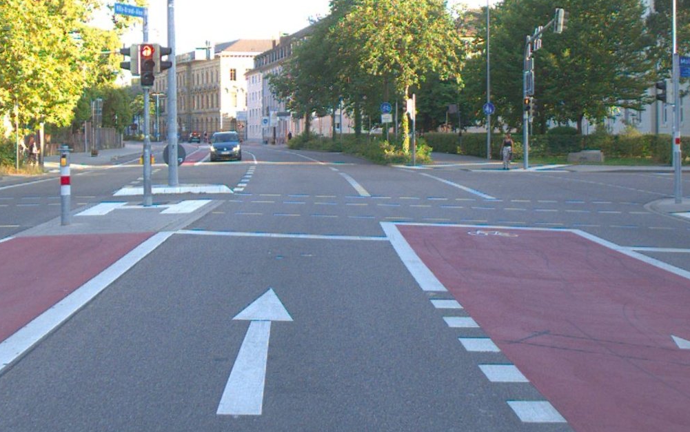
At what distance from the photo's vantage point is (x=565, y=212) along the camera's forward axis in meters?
24.3

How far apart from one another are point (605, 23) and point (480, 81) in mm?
9753

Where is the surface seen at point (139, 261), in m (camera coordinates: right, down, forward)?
(-2.40, 0.51, 12.99)

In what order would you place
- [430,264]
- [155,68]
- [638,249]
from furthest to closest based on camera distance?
[155,68], [638,249], [430,264]

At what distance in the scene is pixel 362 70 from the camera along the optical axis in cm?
5845

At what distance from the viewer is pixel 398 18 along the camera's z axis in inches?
2130

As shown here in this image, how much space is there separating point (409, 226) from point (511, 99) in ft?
140

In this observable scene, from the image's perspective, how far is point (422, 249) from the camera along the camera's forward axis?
15.2 meters

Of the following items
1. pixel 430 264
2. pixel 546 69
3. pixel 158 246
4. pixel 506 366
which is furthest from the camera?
pixel 546 69

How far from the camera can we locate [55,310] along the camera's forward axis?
9553 mm

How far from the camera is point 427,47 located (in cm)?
5410

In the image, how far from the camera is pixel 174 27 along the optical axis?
28482 millimetres

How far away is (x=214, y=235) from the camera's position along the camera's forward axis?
1634cm

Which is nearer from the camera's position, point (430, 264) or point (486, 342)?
point (486, 342)

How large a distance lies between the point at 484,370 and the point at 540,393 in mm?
677

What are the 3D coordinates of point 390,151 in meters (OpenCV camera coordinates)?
(2.36, -3.21, 57.96)

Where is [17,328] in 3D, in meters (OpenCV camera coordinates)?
(-2.56, 0.83, 8.71)

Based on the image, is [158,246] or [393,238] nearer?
[158,246]

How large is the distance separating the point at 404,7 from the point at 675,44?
12.5m

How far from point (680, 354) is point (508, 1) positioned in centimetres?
6105

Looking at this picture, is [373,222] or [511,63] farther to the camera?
[511,63]

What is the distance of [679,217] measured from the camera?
23781mm

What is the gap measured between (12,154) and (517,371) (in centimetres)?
4481
